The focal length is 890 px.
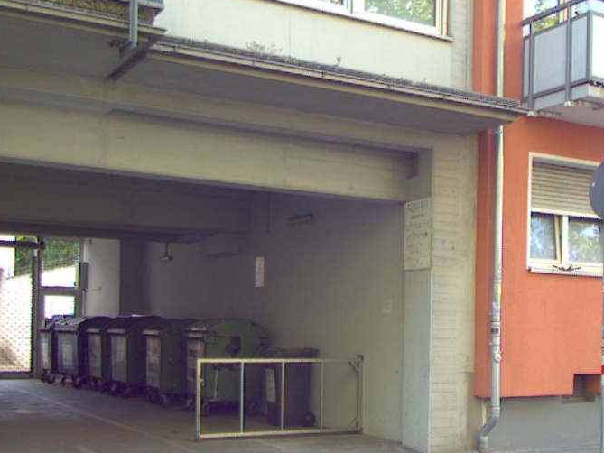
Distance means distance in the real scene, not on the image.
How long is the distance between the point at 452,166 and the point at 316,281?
3.13 meters

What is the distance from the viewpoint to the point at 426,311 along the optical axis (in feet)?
32.6

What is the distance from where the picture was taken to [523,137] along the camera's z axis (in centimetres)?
1060

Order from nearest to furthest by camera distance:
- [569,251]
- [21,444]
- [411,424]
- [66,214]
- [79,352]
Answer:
[21,444]
[411,424]
[569,251]
[66,214]
[79,352]

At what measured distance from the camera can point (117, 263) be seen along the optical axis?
19256mm

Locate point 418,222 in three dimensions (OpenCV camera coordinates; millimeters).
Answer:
(1337, -41, 10168)

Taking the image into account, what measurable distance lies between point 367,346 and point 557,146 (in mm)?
3339

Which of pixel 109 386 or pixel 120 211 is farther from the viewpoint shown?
pixel 109 386

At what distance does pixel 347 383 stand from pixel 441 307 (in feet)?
7.21

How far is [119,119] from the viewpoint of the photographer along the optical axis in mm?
8962

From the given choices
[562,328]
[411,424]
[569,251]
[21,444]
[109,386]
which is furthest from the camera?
[109,386]

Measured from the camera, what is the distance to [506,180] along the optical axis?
34.3ft

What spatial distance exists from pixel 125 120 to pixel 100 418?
4.39 metres

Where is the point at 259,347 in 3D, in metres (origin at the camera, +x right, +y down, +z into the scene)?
(-0.59, 1.64, 12.44)

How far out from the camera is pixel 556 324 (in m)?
10.7

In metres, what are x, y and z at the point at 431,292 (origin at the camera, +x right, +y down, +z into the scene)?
(1.48, 0.73, 10.04)

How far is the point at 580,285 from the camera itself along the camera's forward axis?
10899 mm

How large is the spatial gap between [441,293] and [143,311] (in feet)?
25.0

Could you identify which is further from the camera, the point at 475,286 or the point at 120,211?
the point at 120,211

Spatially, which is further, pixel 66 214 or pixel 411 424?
pixel 66 214

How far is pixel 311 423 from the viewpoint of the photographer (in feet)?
36.4

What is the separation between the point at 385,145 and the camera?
1056cm

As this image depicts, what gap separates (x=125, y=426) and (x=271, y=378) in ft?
7.18
